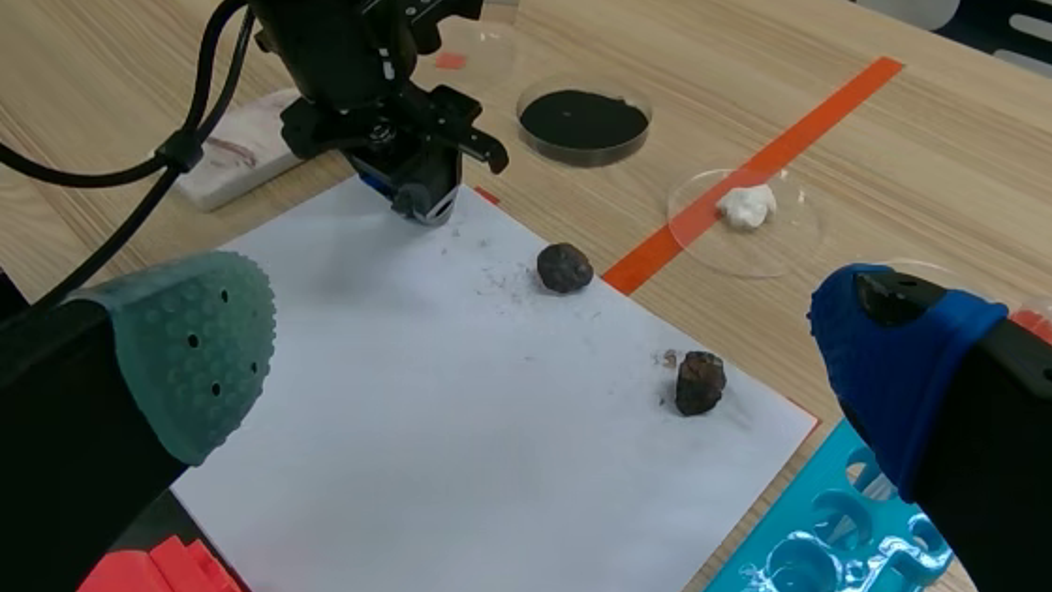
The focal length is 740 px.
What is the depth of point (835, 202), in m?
0.454
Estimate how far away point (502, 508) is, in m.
0.308
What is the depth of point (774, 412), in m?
0.346
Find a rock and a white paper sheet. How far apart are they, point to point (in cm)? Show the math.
Rock: pixel (699, 376), depth ≈ 33.6 cm
White paper sheet: pixel (464, 500), depth ≈ 31.0 cm
Gap across the image ≈ 11.3 cm
Depth gap = 33.6 - 31.0 = 2.6 cm
Distance = √(gap across the image² + depth gap²) = √(11.3² + 2.6²) = 11.6 cm
